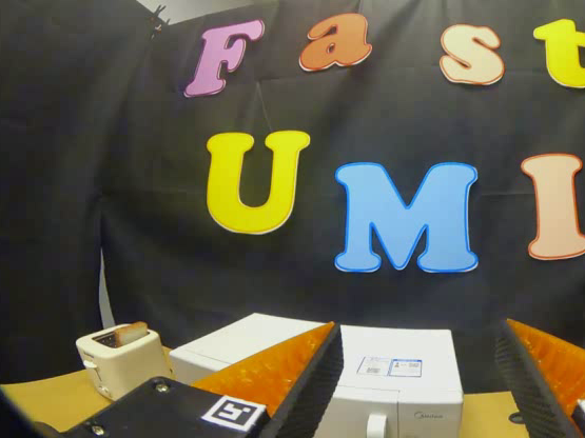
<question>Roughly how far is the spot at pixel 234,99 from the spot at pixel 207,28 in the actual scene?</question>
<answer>From the spot at pixel 234,99 to the spot at pixel 207,28 it is 45.0 centimeters.</answer>
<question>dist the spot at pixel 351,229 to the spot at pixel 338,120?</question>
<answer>Going straight from the spot at pixel 351,229 to the spot at pixel 338,120 covers 33.5 centimeters.</answer>
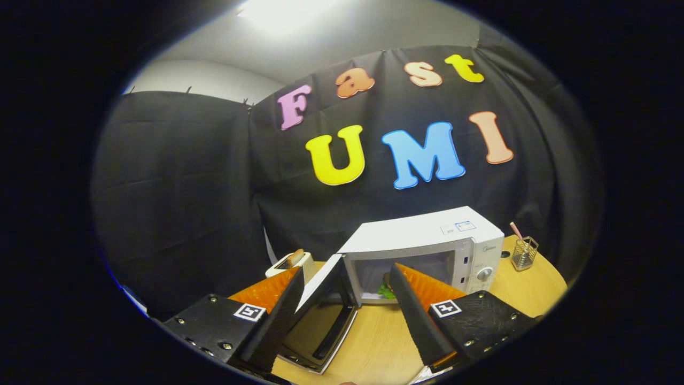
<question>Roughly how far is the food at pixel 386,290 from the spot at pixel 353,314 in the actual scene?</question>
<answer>From the food at pixel 386,290 to the spot at pixel 353,314 it is 13.1 centimeters.</answer>
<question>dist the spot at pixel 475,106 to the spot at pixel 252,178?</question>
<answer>Going straight from the spot at pixel 475,106 to the spot at pixel 252,178 covers 141.4 centimeters.</answer>
